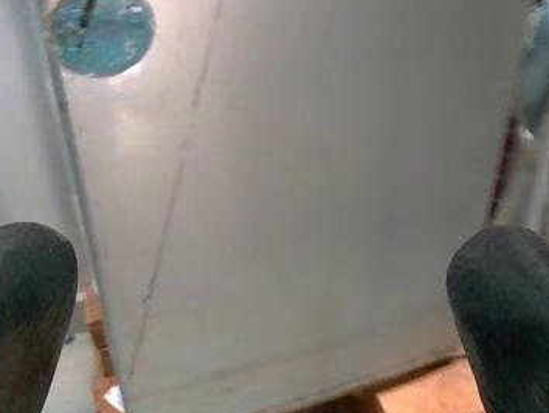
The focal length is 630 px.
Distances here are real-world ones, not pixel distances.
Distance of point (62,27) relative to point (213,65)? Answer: about 4.3 inches
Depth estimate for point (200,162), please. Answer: about 19.5 inches
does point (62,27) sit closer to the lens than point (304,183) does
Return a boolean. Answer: true
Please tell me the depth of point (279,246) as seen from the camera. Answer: about 22.1 inches
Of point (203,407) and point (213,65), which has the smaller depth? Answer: point (213,65)
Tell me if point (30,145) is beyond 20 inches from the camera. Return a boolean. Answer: true
